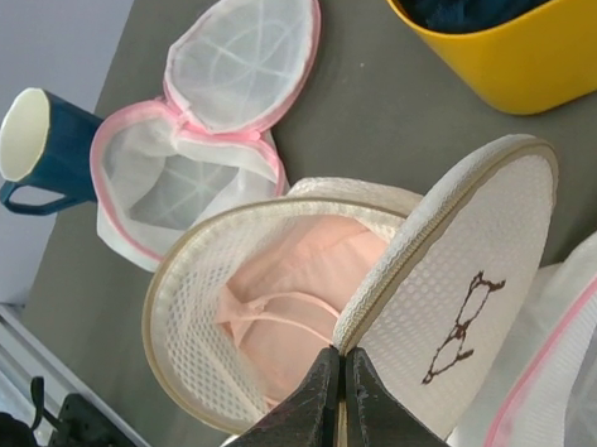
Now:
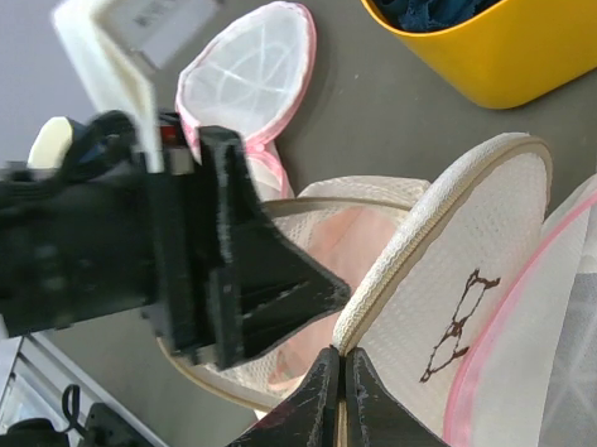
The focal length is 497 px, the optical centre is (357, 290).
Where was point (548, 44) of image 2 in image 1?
[582, 54]
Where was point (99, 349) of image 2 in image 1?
[74, 336]
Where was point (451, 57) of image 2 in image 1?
[477, 61]
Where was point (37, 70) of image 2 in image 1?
[9, 30]
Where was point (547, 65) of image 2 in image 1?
[576, 74]
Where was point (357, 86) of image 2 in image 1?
[363, 76]
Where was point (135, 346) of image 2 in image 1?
[114, 336]
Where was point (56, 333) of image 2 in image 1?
[28, 316]
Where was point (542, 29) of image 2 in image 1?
[579, 38]
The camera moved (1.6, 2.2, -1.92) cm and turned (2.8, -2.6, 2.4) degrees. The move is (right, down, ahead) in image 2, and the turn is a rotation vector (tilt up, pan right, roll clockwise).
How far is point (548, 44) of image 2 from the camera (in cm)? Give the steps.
Same point in image 1: (582, 54)
Lens distortion: small
With the camera's turn undone = (582, 54) rotated by (-2.8, 2.6, -2.4) degrees = (595, 69)
Disparity in x = 595 - 548 = 47 px
Pixels from centre = 595 - 357 = 238 px
Depth = (focal length · move right - pixels from centre · move ahead) / disparity = (497 · 1.6 - 238 · (-1.92)) / 47 = (795.2 - (-456.96)) / 47 = 1252.16 / 47 = 26.6 cm
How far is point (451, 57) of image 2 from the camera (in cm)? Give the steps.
Same point in image 1: (477, 61)
Lens distortion: small
With the camera's turn undone = (477, 61) rotated by (-2.8, 2.6, -2.4) degrees = (489, 82)
Disparity in x = 489 - 451 = 38 px
Pixels from centre = 489 - 357 = 132 px
Depth = (focal length · move right - pixels from centre · move ahead) / disparity = (497 · 1.6 - 132 · (-1.92)) / 38 = (795.2 - (-253.44)) / 38 = 1048.64 / 38 = 27.6 cm
